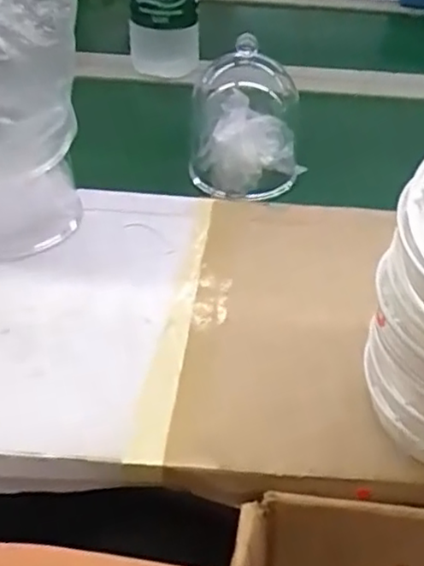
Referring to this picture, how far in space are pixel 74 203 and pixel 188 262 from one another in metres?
0.148

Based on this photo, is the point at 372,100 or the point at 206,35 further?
the point at 206,35

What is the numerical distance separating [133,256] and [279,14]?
0.716 metres

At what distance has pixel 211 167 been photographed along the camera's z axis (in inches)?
30.44

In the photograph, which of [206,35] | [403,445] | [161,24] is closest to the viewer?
[403,445]

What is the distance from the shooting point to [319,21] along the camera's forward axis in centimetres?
120.3

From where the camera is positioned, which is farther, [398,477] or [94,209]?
[94,209]

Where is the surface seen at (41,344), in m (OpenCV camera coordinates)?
(-0.149, 0.053, 0.611)

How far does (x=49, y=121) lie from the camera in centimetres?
59.0

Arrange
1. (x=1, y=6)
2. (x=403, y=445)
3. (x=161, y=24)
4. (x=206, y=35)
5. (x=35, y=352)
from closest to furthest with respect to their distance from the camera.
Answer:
(x=403, y=445)
(x=1, y=6)
(x=35, y=352)
(x=161, y=24)
(x=206, y=35)

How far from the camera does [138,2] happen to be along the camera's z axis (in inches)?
34.12

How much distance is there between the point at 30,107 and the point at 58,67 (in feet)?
0.151

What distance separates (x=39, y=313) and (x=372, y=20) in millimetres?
886

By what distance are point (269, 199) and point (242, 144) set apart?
7.2 centimetres

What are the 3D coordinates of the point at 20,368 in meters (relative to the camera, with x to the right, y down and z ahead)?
(-0.161, 0.071, 0.593)

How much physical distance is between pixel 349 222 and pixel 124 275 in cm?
24.2

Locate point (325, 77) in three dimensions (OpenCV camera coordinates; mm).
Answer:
(166, -303, 948)

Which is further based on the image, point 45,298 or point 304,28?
point 304,28

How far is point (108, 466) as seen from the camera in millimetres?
522

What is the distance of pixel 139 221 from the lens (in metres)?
0.724

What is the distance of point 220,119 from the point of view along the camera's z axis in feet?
2.438

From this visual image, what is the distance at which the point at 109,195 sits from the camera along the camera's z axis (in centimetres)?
76.5

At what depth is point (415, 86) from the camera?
94.4 centimetres
